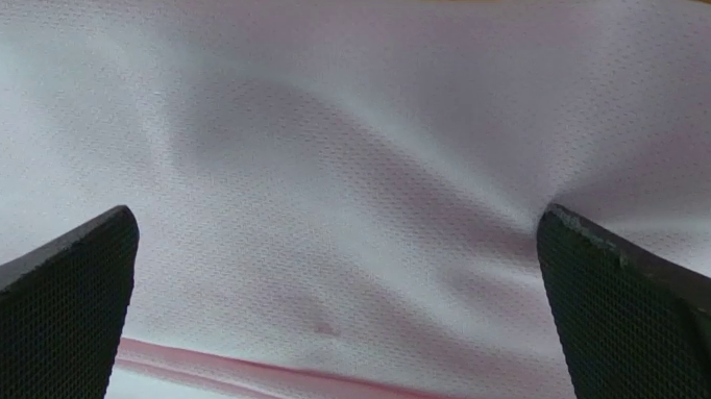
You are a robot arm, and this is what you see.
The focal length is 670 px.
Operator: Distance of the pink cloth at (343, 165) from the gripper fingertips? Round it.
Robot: 1 centimeter.
